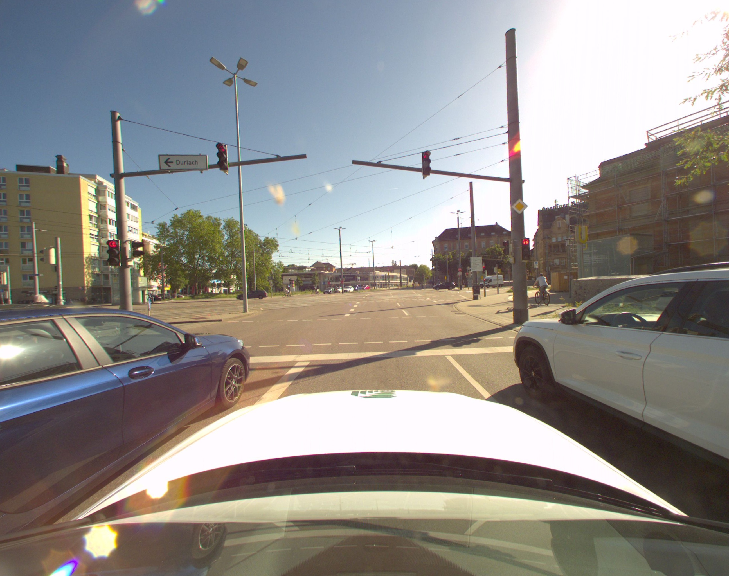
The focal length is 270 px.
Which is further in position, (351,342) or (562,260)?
(562,260)

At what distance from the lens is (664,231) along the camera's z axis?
2259cm

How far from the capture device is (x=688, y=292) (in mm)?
1985

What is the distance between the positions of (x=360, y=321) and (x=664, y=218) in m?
27.8

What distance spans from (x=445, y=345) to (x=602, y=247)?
21.3 m

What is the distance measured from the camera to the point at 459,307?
18.2m

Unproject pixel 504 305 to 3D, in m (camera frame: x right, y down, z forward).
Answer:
(8.38, 1.17, 16.94)

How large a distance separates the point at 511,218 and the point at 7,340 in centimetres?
1184

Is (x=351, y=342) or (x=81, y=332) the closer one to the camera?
(x=81, y=332)

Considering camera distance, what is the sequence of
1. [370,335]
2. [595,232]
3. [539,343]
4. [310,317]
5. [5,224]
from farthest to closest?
[5,224], [595,232], [310,317], [370,335], [539,343]

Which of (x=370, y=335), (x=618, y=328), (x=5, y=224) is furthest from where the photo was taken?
(x=5, y=224)

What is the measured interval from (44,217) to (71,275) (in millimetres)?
10526

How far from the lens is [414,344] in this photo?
7.07 m

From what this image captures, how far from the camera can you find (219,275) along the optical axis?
6429cm

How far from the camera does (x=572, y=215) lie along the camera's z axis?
2864 centimetres

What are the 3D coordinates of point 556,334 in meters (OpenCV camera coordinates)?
(2.18, 0.55, 3.18)

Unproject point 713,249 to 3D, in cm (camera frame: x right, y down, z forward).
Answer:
(2663, -281, 2114)

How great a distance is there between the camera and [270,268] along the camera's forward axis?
7535cm

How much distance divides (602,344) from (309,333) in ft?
25.7

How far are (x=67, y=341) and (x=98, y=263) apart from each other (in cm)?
7179

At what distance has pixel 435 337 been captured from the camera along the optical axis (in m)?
7.97

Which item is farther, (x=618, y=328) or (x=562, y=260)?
(x=562, y=260)

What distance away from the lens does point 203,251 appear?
59.2 m
